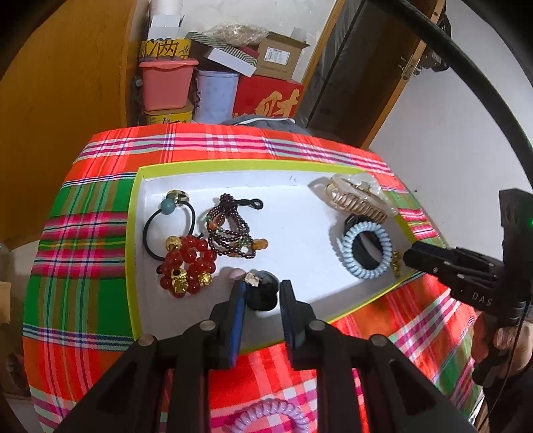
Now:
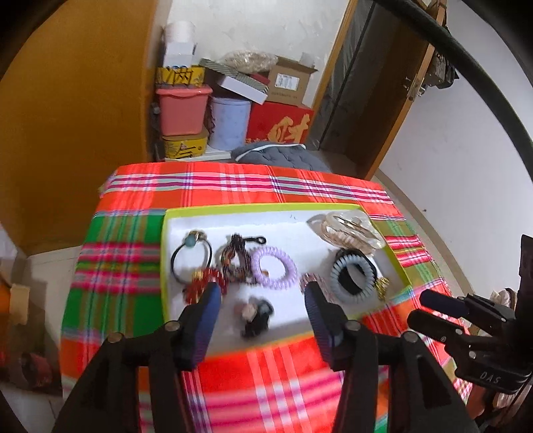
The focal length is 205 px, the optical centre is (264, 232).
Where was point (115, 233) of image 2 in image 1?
[81, 204]
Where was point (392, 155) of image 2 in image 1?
[383, 135]
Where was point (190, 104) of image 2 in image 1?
[175, 76]
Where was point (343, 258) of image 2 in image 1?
[357, 225]
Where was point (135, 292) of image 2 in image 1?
[99, 273]
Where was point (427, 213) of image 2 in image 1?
[418, 194]
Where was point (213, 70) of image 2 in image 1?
[200, 43]
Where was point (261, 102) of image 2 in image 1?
[249, 75]
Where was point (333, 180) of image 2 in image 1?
[332, 146]
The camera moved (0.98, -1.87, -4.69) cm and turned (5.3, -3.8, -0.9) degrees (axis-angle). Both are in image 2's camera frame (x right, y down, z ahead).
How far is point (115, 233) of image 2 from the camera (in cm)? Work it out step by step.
Same point in image 1: (81, 204)
Lens distortion: too large to triangulate
Depth ≈ 20.1 cm
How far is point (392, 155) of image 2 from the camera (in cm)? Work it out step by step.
Same point in image 1: (383, 135)
Lens distortion: too large to triangulate
Depth ≈ 162.6 cm
